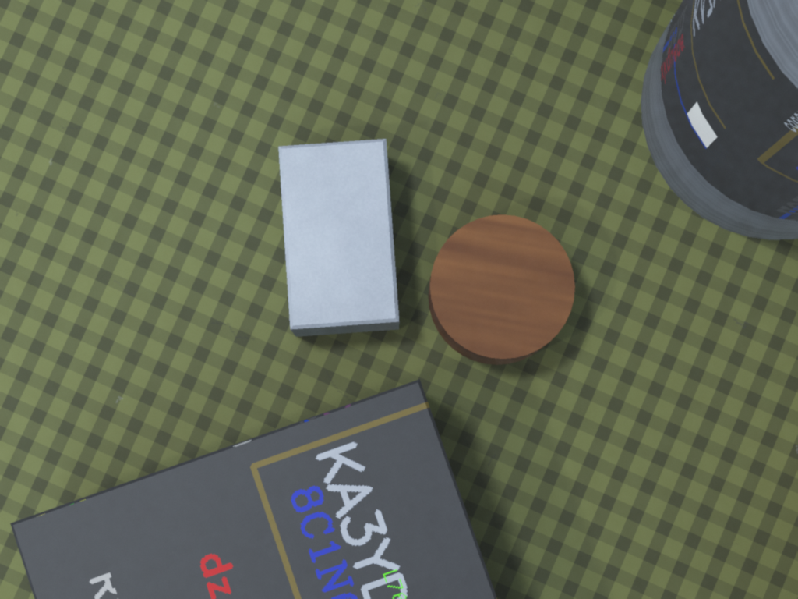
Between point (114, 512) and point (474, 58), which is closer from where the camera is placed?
point (114, 512)

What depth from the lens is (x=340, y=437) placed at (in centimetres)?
45.7

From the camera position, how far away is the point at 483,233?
496 millimetres

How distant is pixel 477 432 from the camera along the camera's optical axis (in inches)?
20.43

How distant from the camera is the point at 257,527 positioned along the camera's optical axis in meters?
0.45

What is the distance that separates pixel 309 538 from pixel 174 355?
3.78 inches

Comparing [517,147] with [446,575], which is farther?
[517,147]

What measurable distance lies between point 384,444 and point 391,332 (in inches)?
2.85

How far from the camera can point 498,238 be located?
19.52 inches

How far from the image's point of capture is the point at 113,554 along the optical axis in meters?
0.45

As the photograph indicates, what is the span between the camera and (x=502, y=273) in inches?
19.48

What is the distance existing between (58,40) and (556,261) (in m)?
0.18

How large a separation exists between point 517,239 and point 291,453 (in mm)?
99

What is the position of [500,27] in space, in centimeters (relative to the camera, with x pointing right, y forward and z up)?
(3.4, 53.3, 9.0)

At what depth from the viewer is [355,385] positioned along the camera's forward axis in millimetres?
521

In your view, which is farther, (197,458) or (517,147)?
(517,147)

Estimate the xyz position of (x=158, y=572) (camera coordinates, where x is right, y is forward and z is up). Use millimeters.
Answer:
(-67, 453, -76)
